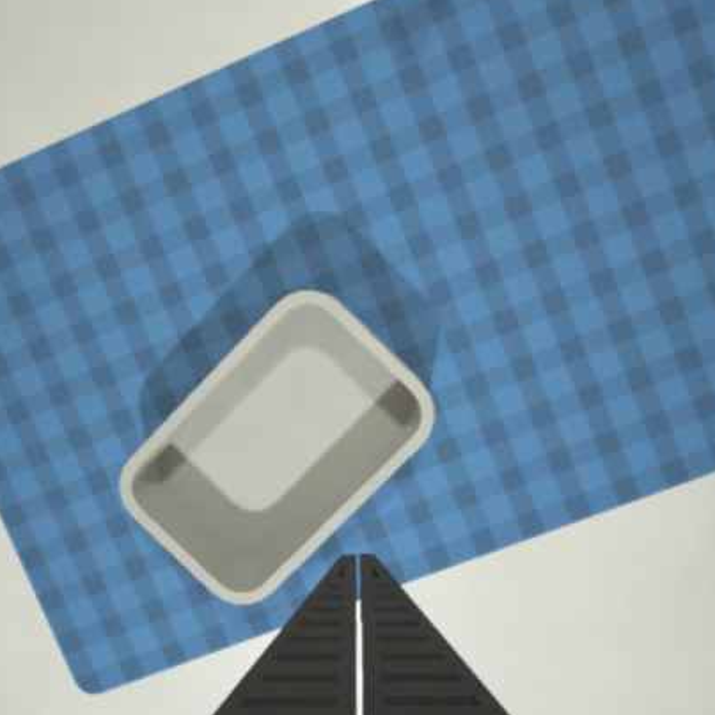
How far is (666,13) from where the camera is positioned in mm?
269

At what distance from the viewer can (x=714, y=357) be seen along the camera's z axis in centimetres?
28.9

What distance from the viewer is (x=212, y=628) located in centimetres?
31.5

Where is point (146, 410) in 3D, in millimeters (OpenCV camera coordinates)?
(-129, 32, 301)

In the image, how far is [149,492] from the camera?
28.6 cm

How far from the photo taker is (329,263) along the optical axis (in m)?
0.289

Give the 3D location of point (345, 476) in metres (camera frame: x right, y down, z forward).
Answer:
(-0.008, 0.070, 0.299)

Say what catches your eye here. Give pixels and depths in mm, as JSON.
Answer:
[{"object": "tray", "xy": [277, 447], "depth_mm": 298}]

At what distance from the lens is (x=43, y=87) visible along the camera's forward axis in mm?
282

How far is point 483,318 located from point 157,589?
0.853 ft

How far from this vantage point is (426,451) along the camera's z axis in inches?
11.79

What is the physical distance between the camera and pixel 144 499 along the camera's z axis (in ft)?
0.911
